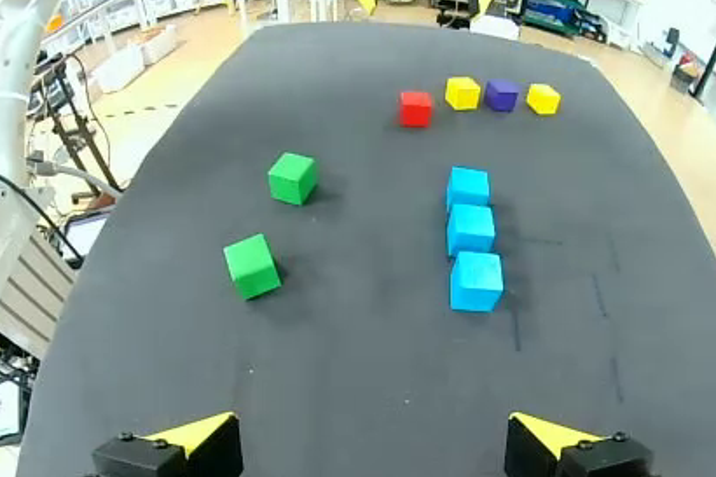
Carrying the yellow cube at pixel (x=463, y=91) to the green cube at pixel (x=248, y=259) means a horizontal move to the left in the frame.
depth from camera, the green cube at pixel (x=248, y=259) vs the yellow cube at pixel (x=463, y=91): closer
Carrying the red cube at pixel (x=416, y=105) to the green cube at pixel (x=248, y=259) means a horizontal move to the left in the frame.
The blue cube at pixel (x=477, y=271), compared to the green cube at pixel (x=248, y=259), appears on the right side in the image.
Pushing the red cube at pixel (x=416, y=105) to the green cube at pixel (x=248, y=259) moves it, in depth from the camera, closer
toward the blue cube at pixel (x=477, y=271), the camera-relative depth direction for the red cube at pixel (x=416, y=105): closer
In image terms, the vertical direction the green cube at pixel (x=248, y=259) must move to reach the red cube at pixel (x=416, y=105) is up.
Toward the yellow cube at pixel (x=463, y=91), the blue cube at pixel (x=477, y=271) must move in the image in this vertical direction: up.
